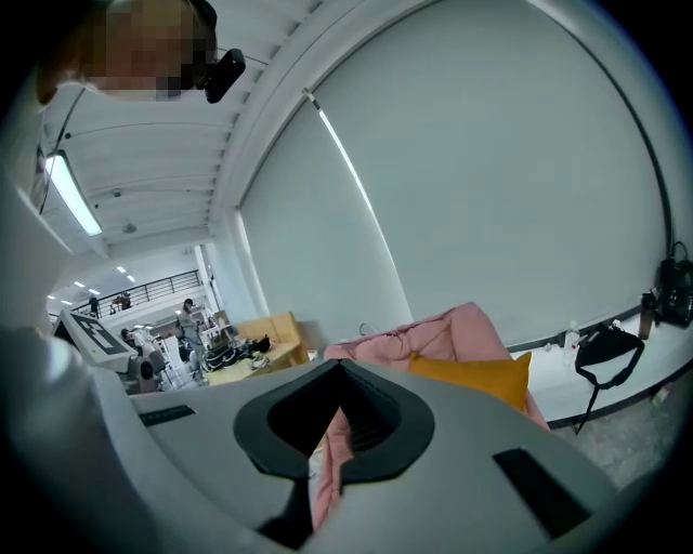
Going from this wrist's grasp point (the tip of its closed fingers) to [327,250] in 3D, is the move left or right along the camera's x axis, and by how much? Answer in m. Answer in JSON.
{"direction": "left", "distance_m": 0.127}

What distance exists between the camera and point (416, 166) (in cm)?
64.2

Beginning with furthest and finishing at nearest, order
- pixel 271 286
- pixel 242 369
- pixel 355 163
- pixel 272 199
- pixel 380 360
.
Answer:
pixel 271 286 > pixel 272 199 > pixel 242 369 > pixel 355 163 > pixel 380 360

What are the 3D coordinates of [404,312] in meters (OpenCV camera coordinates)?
(0.323, 0.209, 0.884)

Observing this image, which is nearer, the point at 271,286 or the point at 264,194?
the point at 264,194

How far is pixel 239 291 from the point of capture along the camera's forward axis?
6.332 ft

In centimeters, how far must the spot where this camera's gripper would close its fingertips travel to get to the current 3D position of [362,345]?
55.6

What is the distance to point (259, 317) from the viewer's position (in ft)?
5.750

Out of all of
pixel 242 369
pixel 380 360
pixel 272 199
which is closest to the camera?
pixel 380 360

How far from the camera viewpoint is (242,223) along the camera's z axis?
1812 millimetres

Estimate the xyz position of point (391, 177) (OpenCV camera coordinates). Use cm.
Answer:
(21.9, -48.4, 72.7)

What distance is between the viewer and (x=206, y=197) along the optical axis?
1681 millimetres

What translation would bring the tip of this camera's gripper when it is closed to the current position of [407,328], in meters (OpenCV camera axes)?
(0.237, 0.150, 0.479)

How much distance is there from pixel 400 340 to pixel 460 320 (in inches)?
8.99

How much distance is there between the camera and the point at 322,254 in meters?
1.135

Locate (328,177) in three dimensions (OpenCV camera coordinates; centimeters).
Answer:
(-11.9, -61.8, 94.4)

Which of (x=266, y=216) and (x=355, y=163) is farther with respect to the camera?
(x=266, y=216)

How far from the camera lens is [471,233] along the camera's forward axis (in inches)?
23.28

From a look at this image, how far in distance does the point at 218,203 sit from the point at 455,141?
2537mm

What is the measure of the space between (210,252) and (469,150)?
12.186 feet

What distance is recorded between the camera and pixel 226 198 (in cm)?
166.3

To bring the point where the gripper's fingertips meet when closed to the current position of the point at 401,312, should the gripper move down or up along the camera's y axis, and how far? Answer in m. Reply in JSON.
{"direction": "down", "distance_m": 0.158}

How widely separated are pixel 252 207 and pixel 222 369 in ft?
5.280

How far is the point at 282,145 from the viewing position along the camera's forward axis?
43.69 inches

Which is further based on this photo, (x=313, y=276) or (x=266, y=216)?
(x=266, y=216)

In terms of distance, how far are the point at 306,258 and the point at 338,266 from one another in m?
0.308

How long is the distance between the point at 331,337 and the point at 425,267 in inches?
36.70
